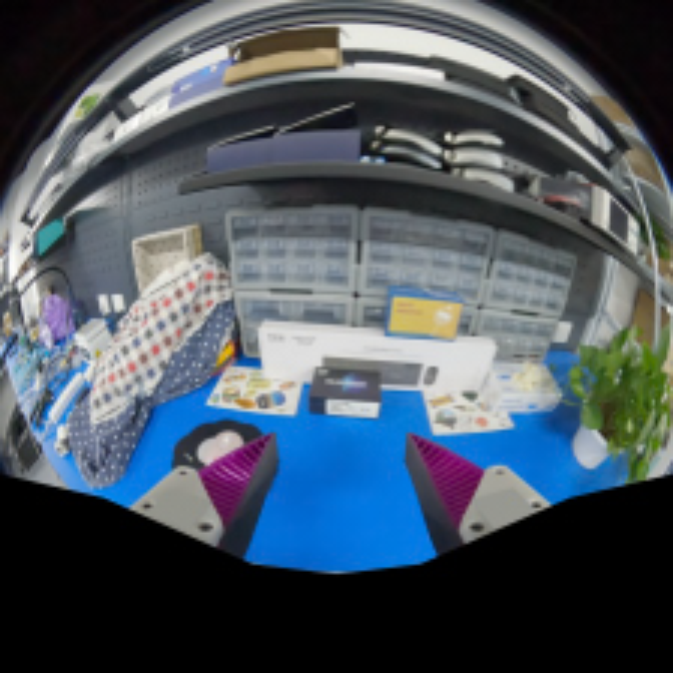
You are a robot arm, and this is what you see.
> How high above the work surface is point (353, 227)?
35.0cm.
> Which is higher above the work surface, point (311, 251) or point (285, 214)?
Point (285, 214).
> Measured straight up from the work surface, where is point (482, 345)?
13.8cm.
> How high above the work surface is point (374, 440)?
0.0cm.
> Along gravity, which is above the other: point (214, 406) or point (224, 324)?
Point (224, 324).
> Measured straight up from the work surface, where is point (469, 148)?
54.8cm.
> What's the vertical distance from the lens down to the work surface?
41.5cm.
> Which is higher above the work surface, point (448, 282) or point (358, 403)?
Point (448, 282).
